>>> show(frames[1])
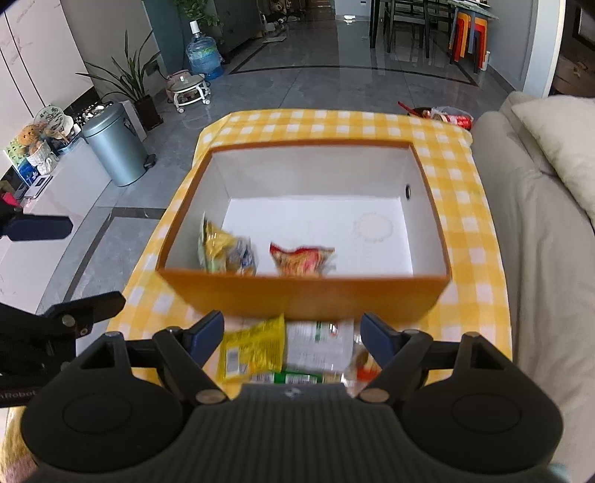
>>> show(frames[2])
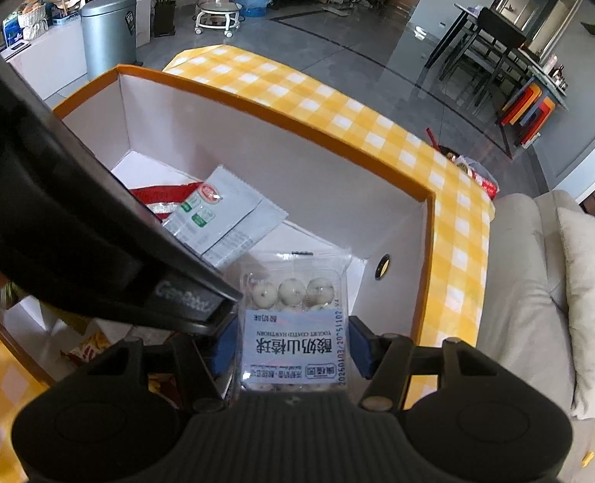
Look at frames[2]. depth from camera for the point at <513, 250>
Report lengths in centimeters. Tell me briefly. The depth of the point at <513, 250> is 48.7 cm.
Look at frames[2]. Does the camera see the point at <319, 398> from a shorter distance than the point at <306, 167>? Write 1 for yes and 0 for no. 1
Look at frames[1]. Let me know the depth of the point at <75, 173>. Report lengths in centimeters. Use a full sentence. The point at <75, 173> has a depth from the camera of 107.2 cm.
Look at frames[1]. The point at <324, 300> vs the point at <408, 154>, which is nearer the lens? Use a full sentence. The point at <324, 300> and the point at <408, 154> differ in depth, and the closer of them is the point at <324, 300>.
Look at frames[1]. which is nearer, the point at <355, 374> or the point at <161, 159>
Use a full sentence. Comparing the point at <355, 374> with the point at <161, 159>, the nearer to the camera is the point at <355, 374>.
